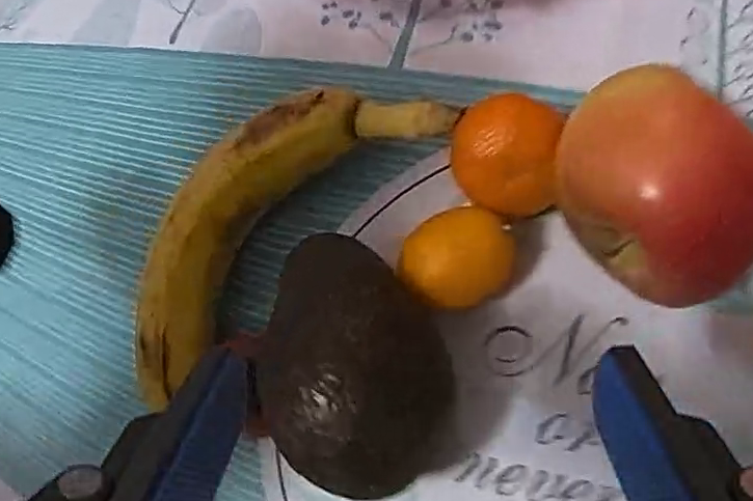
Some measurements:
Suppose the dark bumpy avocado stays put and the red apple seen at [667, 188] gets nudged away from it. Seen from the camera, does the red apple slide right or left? Right.
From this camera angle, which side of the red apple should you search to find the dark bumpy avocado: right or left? Left.
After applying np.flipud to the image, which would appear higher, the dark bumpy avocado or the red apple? The dark bumpy avocado.
